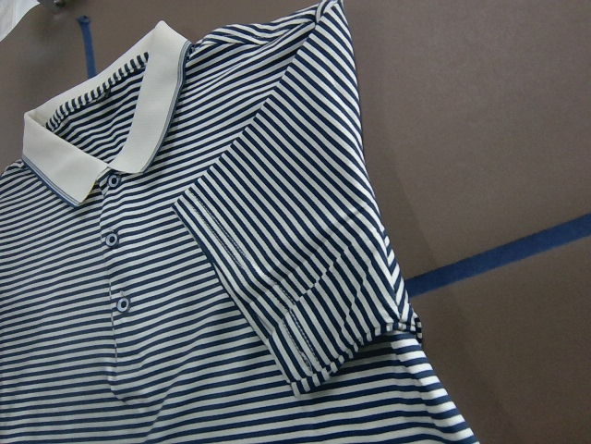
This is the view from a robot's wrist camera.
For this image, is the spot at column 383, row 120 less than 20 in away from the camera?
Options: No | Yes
Yes
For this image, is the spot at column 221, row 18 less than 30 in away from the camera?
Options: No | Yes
Yes
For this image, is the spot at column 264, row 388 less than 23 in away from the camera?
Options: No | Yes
Yes
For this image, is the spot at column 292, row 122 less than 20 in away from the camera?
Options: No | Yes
Yes
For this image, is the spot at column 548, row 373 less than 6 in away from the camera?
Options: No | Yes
No
